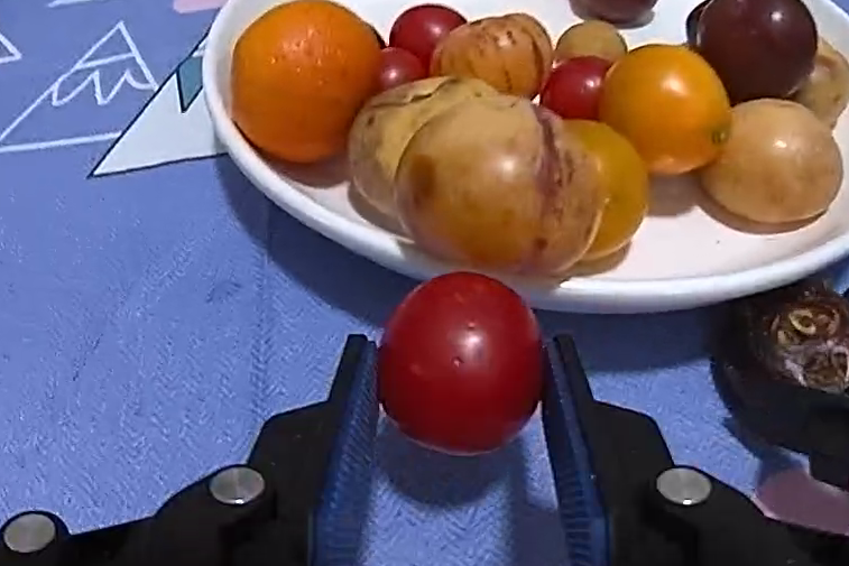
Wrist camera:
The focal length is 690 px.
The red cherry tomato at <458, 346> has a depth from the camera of 113 mm.
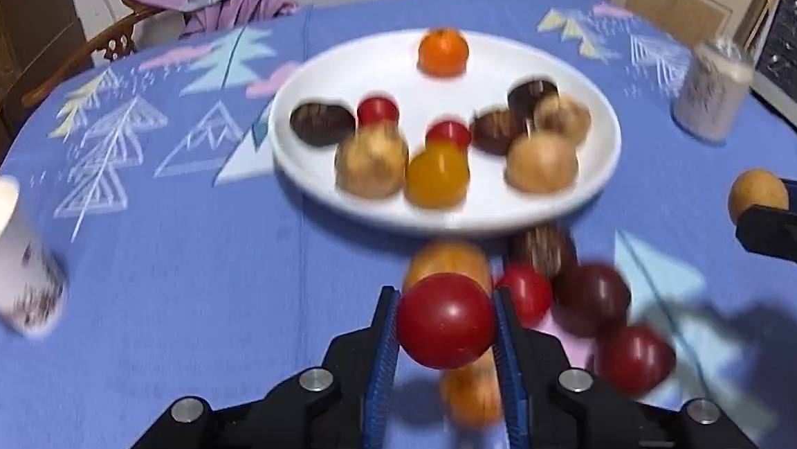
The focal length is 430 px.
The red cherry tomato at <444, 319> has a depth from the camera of 105 mm.
